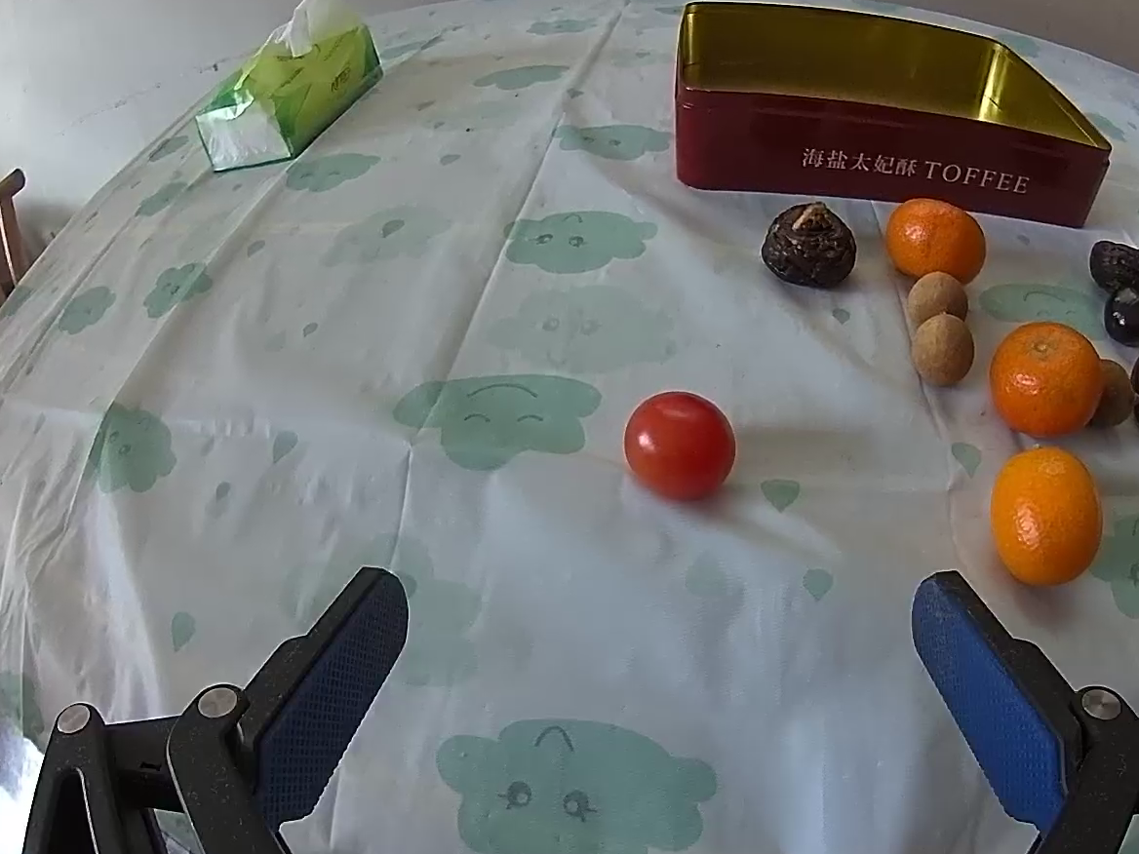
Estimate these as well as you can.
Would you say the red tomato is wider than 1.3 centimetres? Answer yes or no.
Yes.
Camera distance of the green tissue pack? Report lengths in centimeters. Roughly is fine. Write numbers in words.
Thirty-one centimetres.
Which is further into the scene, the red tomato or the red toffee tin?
The red toffee tin.
